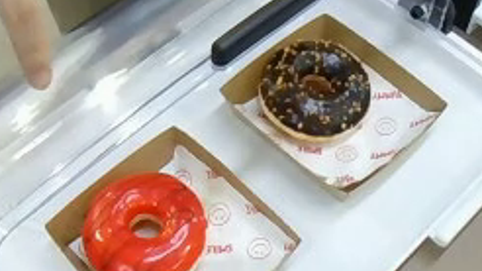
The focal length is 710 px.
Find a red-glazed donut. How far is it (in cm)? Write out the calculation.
Pixel: (130, 260)
Edge pixels: (83, 232), (204, 232)
Apparent size = 204 − 83 = 121 px
Physical size ≈ 8.8 cm
Depth = focal length × physical size ÷ apparent size = 710 × 8.8 ÷ 121 = 51.6 cm
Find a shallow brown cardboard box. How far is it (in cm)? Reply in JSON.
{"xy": [155, 152], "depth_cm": 54.0}
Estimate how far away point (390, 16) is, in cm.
63.2
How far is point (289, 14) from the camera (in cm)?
38.9
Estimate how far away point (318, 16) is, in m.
0.600
